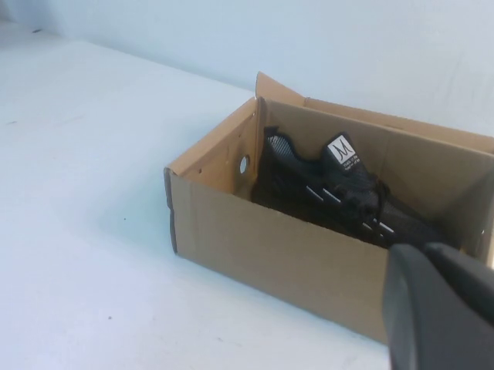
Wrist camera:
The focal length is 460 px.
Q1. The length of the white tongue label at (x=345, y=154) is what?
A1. Roughly 3.8 centimetres.

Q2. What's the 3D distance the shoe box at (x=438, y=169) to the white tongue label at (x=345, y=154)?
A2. Close to 10.8 centimetres.

